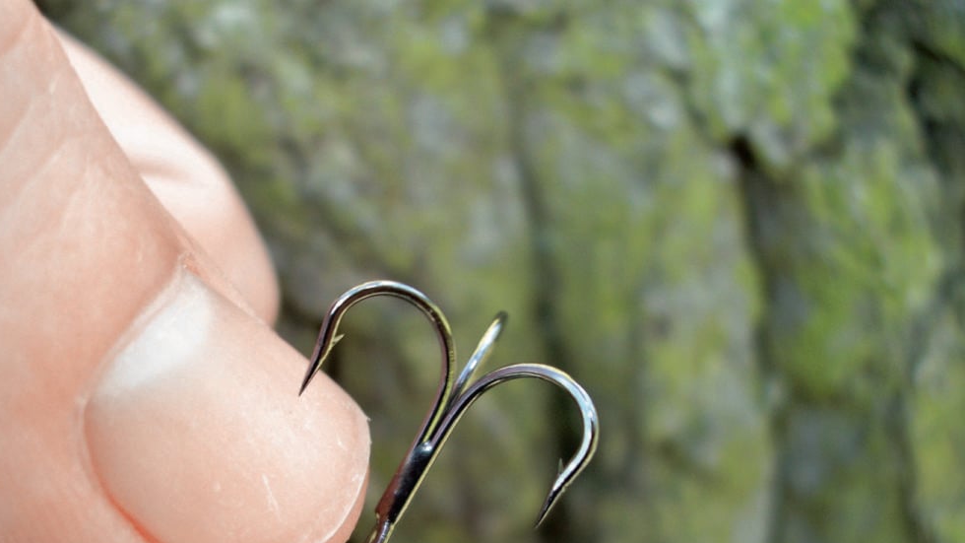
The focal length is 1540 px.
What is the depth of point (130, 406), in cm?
8.3
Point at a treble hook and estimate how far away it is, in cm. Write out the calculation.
Location: (445, 410)
Edge pixels: (341, 295), (542, 519)
Size in pixels = √((542 − 341)² + (519 − 295)²) = 301 px
Physical size ≈ 1.8 cm
Depth = focal length × physical size ÷ size in pixels = 1540 × 1.8 ÷ 301 = 9.2 cm
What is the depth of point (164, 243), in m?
0.084
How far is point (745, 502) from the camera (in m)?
0.118
